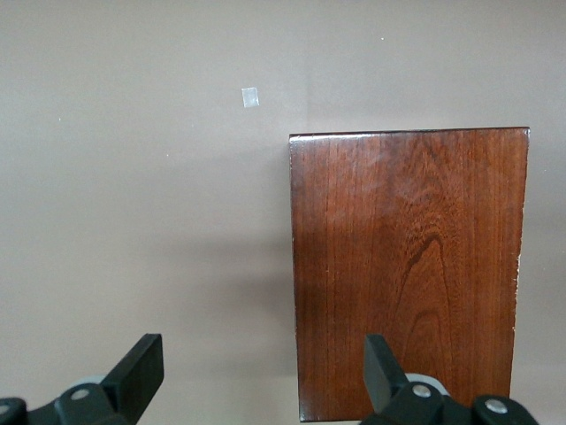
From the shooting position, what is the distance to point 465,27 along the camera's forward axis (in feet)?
1.774

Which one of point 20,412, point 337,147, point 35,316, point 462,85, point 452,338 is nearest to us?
point 20,412

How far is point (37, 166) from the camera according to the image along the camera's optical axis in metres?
0.569

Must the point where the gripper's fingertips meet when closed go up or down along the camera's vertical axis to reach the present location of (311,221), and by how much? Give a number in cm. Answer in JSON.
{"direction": "up", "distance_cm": 5.6}

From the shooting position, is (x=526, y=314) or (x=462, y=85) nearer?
(x=462, y=85)

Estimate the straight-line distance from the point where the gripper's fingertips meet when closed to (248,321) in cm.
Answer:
47.1

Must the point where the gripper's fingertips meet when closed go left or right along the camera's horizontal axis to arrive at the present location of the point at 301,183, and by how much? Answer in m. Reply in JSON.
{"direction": "right", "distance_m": 0.027}

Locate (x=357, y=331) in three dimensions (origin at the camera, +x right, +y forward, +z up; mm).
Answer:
(84, 398, -134)

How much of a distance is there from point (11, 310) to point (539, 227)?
943 millimetres

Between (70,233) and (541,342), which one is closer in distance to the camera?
(70,233)

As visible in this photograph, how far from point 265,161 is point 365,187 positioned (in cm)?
24.2

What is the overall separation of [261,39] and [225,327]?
490 mm

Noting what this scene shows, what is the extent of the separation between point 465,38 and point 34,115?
709mm

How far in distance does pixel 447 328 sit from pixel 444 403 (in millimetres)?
338

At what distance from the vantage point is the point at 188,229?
58.8 centimetres

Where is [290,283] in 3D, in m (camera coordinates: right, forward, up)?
(0.008, 0.603, -0.118)

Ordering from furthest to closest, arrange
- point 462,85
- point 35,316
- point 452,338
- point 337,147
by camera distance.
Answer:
1. point 35,316
2. point 462,85
3. point 452,338
4. point 337,147

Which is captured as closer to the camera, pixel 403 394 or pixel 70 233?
pixel 403 394

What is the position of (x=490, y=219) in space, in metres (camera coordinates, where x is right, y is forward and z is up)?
(0.226, 0.377, -0.003)

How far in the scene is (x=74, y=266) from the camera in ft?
1.959

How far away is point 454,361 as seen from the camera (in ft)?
1.332

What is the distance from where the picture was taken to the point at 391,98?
558mm

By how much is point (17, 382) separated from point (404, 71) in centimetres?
87.8

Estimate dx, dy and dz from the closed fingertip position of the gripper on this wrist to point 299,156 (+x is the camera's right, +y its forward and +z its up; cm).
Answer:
(2.5, 20.0, 12.6)

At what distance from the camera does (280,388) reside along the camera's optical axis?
0.635 metres

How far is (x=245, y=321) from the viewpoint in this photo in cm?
61.4

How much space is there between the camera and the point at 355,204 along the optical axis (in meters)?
0.373
